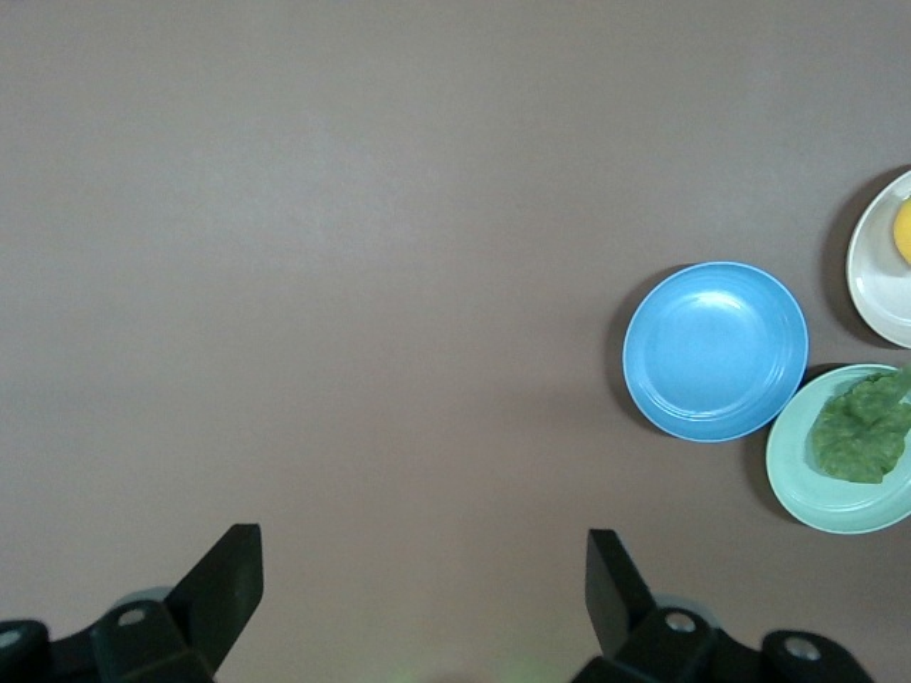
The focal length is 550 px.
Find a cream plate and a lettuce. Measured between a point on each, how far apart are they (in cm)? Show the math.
Cream plate: at (877, 290), depth ≈ 58.4 cm
Lettuce: at (859, 426), depth ≈ 60.4 cm
Gap in the image plane ≈ 14.8 cm
Depth gap = 60.4 - 58.4 = 2.0 cm
Distance = √(gap in the image plane² + depth gap²) = √(14.8² + 2.0²) = 14.9 cm
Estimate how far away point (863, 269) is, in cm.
57.9
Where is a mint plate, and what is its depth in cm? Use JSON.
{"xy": [797, 491], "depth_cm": 62.2}
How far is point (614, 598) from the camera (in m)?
0.12
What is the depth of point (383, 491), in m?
0.66
